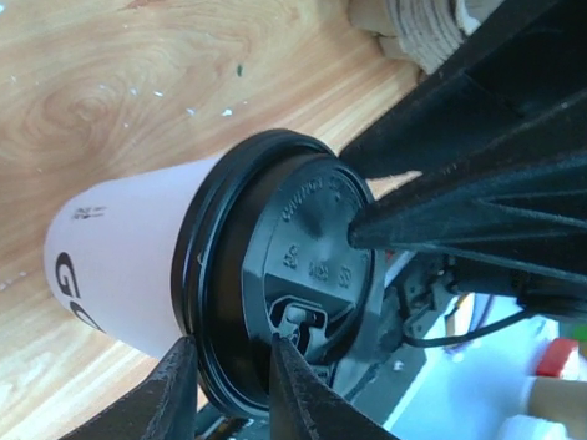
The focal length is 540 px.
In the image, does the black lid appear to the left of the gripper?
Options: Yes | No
No
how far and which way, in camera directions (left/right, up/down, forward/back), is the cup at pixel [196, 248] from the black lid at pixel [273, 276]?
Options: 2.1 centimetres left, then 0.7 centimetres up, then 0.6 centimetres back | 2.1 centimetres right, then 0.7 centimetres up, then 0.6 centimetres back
2.1 centimetres left, then 0.7 centimetres up, then 0.6 centimetres back
